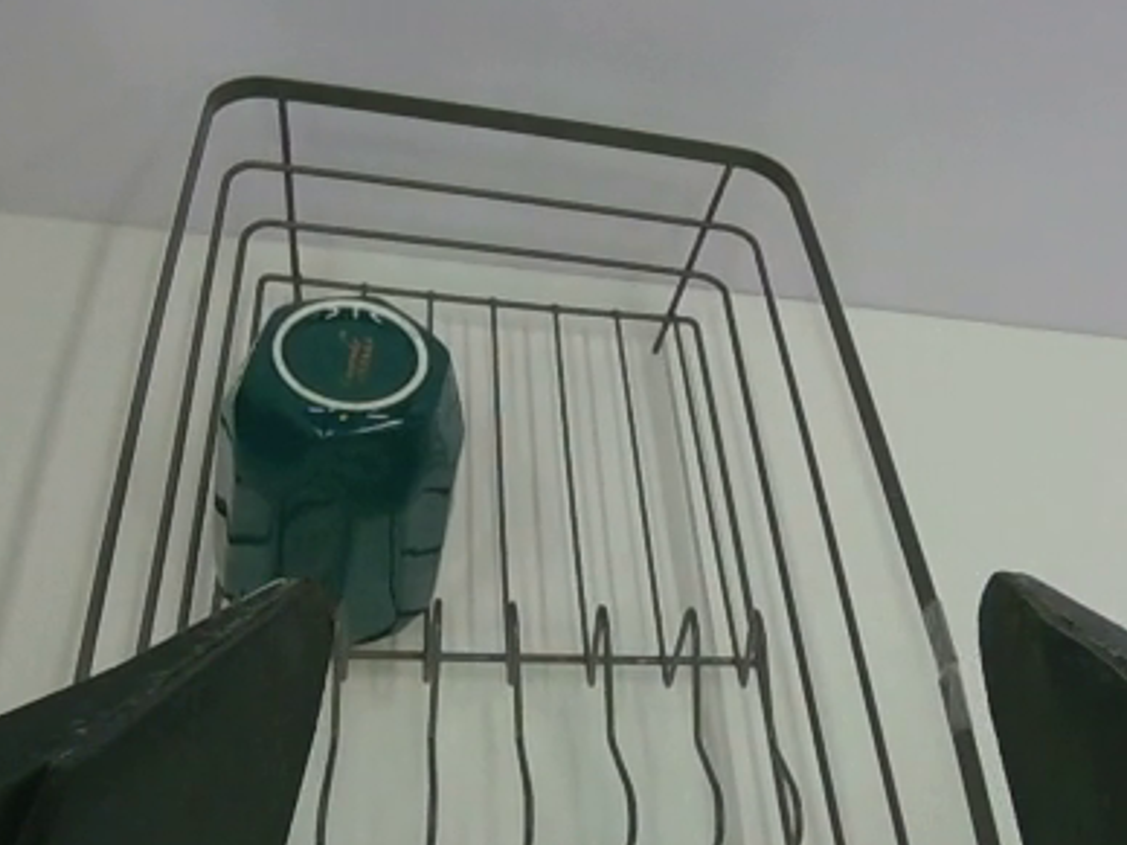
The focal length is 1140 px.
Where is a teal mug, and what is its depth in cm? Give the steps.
Pixel: (338, 460)
Opposite edges: (226, 446), (451, 487)
Span in pixels = √((451 − 226)² + (487 − 446)²) = 229 px
Physical span ≈ 7.2 cm
Distance from the camera = focal length × physical span / span in pixels = 1140 × 7.2 / 229 = 35.8 cm
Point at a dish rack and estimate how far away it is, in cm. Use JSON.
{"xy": [483, 117], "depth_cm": 48.6}
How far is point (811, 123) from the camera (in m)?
0.543
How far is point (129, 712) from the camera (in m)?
0.098
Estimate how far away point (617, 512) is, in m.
0.505
